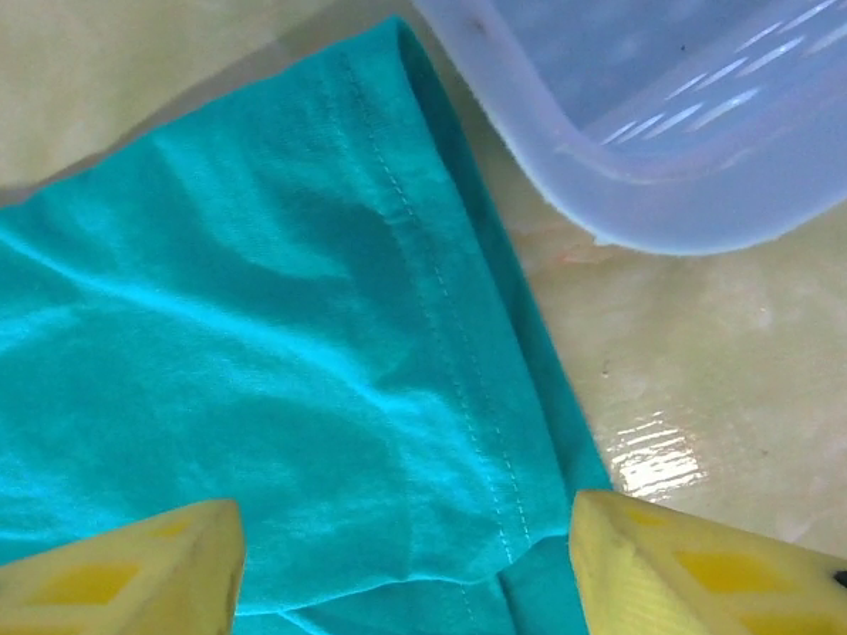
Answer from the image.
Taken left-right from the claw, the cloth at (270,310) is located 34 mm to the left.
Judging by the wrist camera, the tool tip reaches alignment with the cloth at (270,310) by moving up.
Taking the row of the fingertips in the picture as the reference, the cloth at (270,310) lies above it.
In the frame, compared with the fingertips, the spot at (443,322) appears higher.
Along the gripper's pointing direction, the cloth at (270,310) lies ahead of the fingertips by 60 mm.
